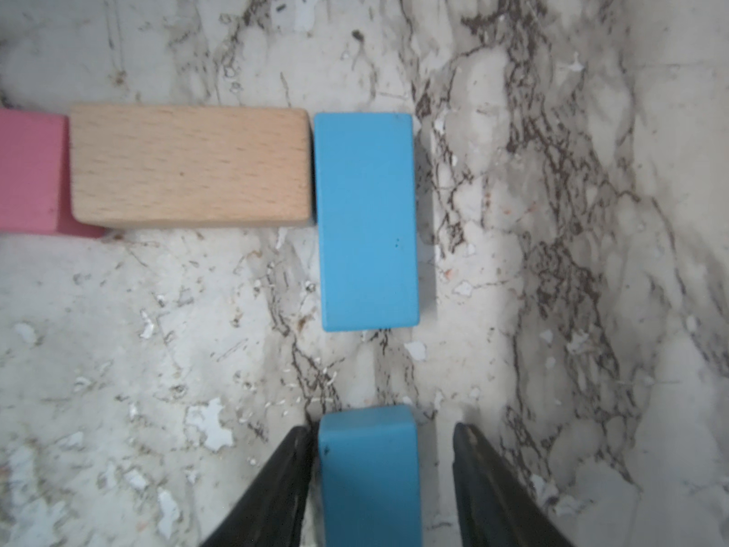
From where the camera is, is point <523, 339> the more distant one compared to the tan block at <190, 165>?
yes
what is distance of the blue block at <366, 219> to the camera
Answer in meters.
0.087
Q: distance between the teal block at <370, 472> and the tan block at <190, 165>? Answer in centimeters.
9.3
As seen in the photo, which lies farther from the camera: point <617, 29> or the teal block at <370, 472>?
point <617, 29>
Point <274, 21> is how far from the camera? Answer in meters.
0.098
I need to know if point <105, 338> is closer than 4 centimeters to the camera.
no
